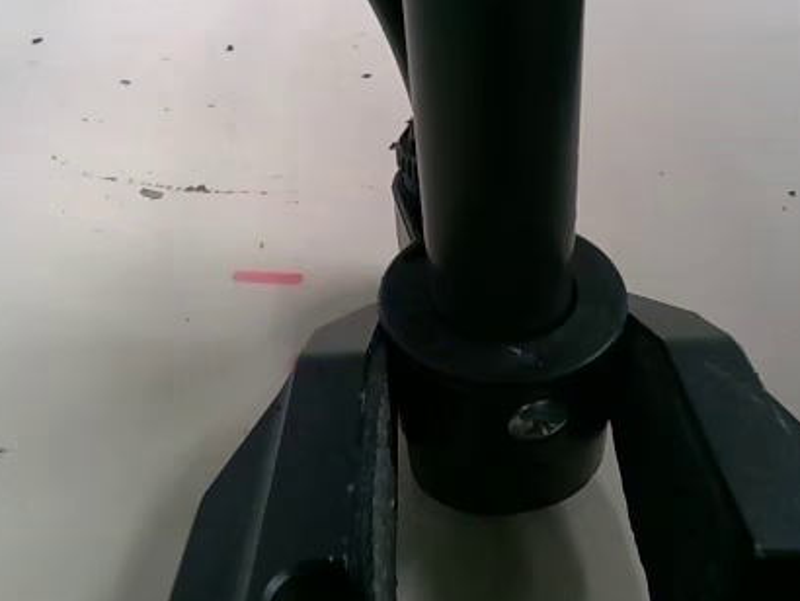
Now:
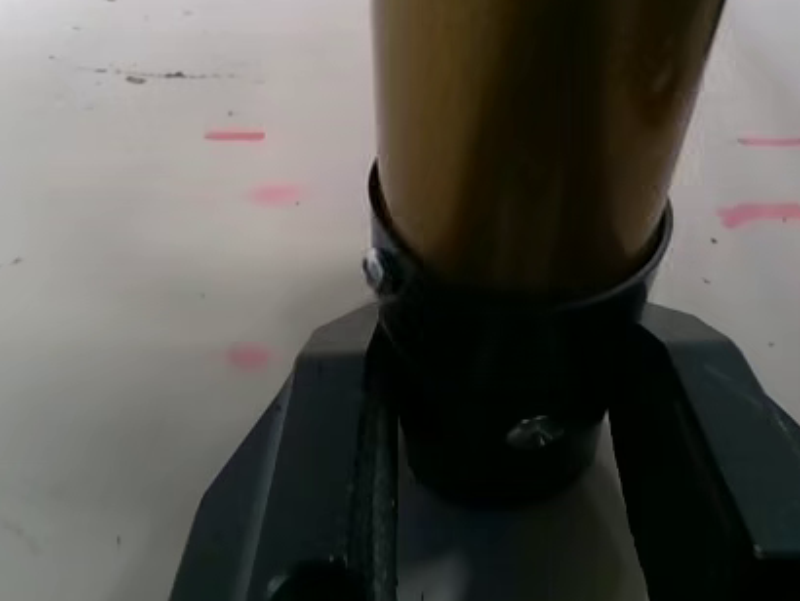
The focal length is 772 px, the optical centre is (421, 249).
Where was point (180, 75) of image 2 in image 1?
[203, 188]
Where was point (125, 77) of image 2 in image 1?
[139, 189]
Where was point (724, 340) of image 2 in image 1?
on the gripper
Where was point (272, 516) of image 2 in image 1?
on the gripper
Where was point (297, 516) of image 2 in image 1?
on the gripper
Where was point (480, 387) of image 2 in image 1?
on the gripper
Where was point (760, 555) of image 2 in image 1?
on the gripper
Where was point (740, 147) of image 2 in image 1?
out of view
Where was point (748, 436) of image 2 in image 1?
on the gripper
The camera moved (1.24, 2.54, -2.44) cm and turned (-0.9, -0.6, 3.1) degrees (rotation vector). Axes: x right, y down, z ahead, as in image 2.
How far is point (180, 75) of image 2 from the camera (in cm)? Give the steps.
Same point in image 1: (203, 188)
Lens distortion: small
Without the rotation = (203, 188) rotated by (0.9, 0.6, -3.1) degrees = (208, 188)
Disparity in y = 188 - 75 = 113 px
Pixels from centre = 188 - 249 = -61 px
Depth = (focal length * move down - pixels from centre * move ahead) / disparity = (772 * 2.54 - (-61) * (-2.44)) / 113 = (1960.88 - 148.84) / 113 = 1812.04 / 113 = 16.0 cm
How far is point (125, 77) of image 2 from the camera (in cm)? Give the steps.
Same point in image 1: (139, 189)
Lens distortion: small
Without the rotation = (139, 189) rotated by (0.9, 0.6, -3.1) degrees = (145, 192)
Disparity in y = 192 - 77 = 115 px
Pixels from centre = 192 - 249 = -57 px
Depth = (focal length * move down - pixels from centre * move ahead) / disparity = (772 * 2.54 - (-57) * (-2.44)) / 115 = (1960.88 - 139.08) / 115 = 1821.8 / 115 = 15.8 cm
